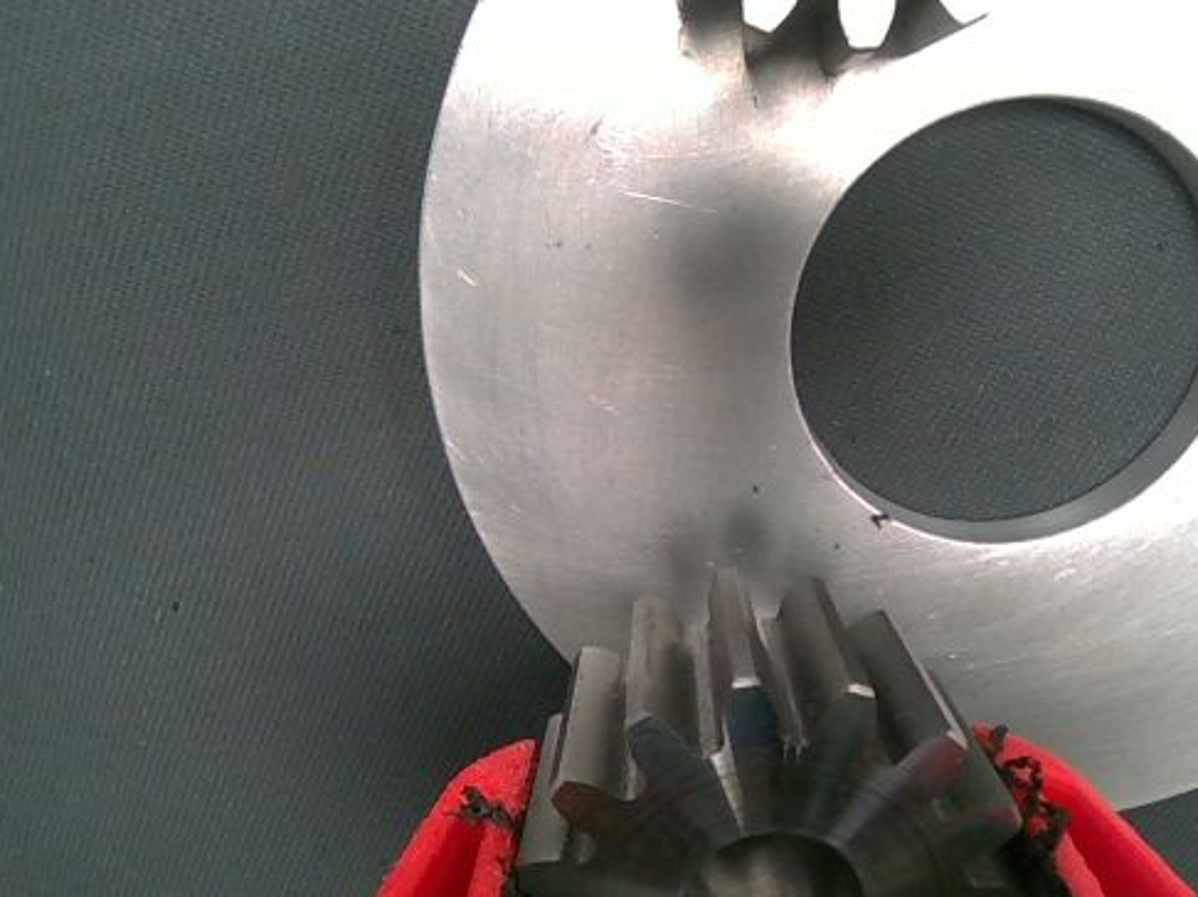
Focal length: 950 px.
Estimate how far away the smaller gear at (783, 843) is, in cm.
7.9
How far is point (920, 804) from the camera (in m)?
0.075
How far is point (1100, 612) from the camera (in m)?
0.119
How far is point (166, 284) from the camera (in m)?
0.119
